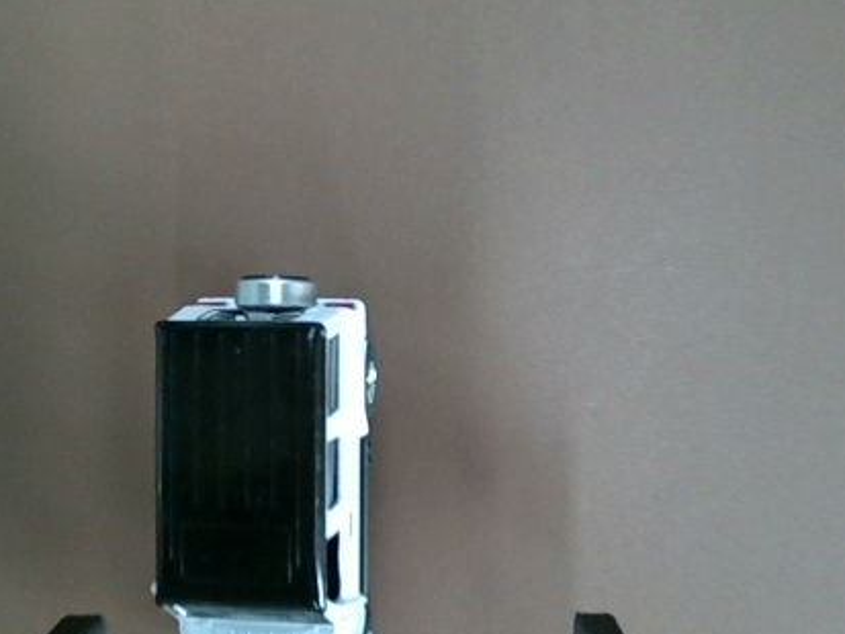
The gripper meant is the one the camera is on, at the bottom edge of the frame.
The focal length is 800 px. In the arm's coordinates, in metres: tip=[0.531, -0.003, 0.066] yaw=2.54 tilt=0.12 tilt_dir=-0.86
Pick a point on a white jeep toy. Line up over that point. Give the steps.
White jeep toy: at (260, 526)
Spot straight below the gripper: (385, 524)
Gap right in the picture ≈ -0.023 m
Gap up in the picture ≈ 0.014 m
Picture right, in the arm's axes = (cos(yaw), sin(yaw)) = (cos(2.54), sin(2.54)) = (-0.824, 0.566)
Picture up, in the arm's axes = (-sin(yaw), cos(yaw)) = (-0.566, -0.824)
Move = gap right * picture right + gap up * picture up = -0.023 * (-0.824, 0.566) + 0.014 * (-0.566, -0.824) = (0.011, -0.025) m
New position = tip + move = (0.531, -0.003) + (0.011, -0.025) = (0.542, -0.028) m
Length of the move = sqrt(0.011^2 + (-0.025)^2) = 0.027 m
Lined up to begin with (within 0.02 m)? 0.027 >= 0.02, so no
